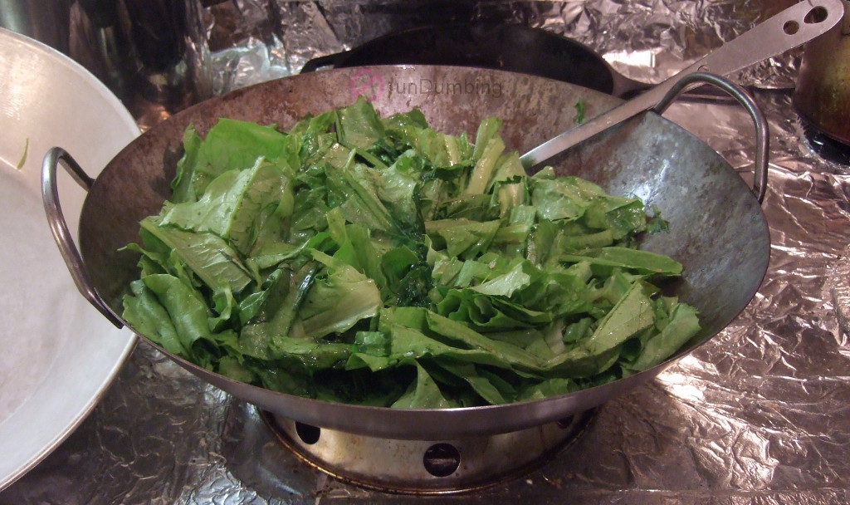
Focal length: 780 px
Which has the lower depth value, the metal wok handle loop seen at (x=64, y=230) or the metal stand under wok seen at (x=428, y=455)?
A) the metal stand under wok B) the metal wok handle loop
B)
